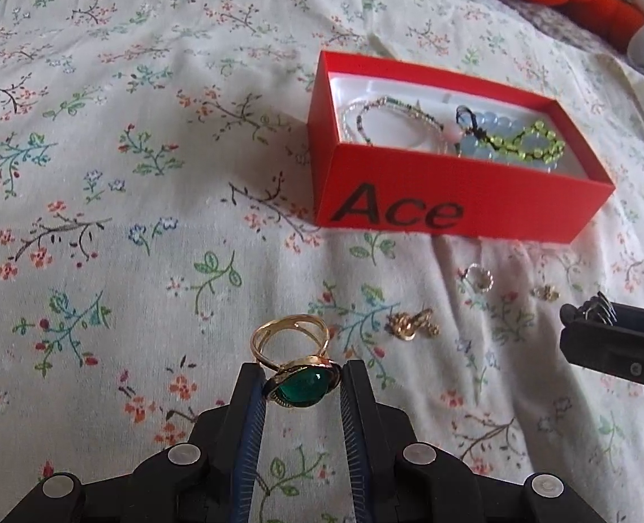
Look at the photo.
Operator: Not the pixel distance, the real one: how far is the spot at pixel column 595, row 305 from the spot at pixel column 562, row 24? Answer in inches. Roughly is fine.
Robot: 31 inches.
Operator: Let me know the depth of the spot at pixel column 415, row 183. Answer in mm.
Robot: 200 millimeters.
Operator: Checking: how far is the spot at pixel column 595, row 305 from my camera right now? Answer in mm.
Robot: 152 millimeters.
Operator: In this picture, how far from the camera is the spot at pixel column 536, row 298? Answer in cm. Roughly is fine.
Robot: 21 centimeters.
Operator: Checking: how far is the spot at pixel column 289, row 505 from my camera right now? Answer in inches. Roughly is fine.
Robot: 5 inches.
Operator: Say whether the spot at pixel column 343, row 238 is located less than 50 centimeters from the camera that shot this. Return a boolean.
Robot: True
